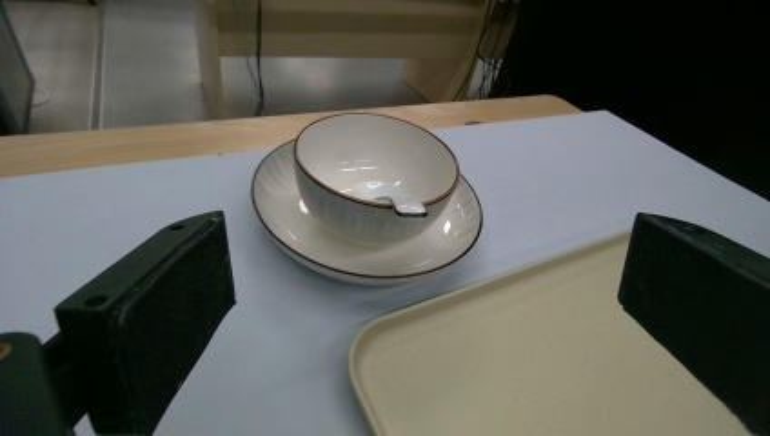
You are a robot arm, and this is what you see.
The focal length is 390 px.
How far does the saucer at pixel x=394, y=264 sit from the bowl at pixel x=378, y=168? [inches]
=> 3.3 inches
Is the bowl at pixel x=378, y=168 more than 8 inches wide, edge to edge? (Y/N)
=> N
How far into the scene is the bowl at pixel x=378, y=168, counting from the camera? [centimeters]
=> 32.0 centimeters
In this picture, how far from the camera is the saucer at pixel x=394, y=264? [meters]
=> 0.282 meters
